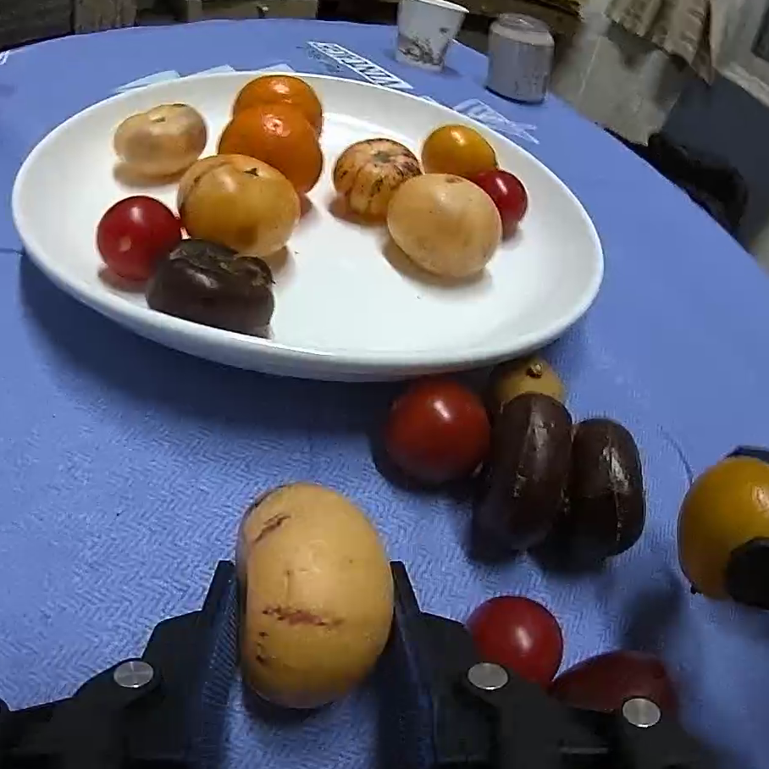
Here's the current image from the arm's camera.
A horizontal line sweeps up the photo from the bottom edge. Which of the pale yellow fruit seen at 315,595 or the red tomato seen at 435,430 does it touch first? Answer: The pale yellow fruit
Scanning the image column by column from left to right, which do you reach first, the red tomato seen at 435,430 or the pale yellow fruit seen at 315,595? Answer: The pale yellow fruit
By the rule that equal-sized things look smaller with distance, which of two equal-sized objects at these positions would seem smallest, the pale yellow fruit seen at 315,595 or the red tomato seen at 435,430? Answer: The red tomato
If you edit the photo so the red tomato seen at 435,430 and the pale yellow fruit seen at 315,595 trade places, would the pale yellow fruit seen at 315,595 then be on the left or right of the red tomato seen at 435,430? Answer: Right
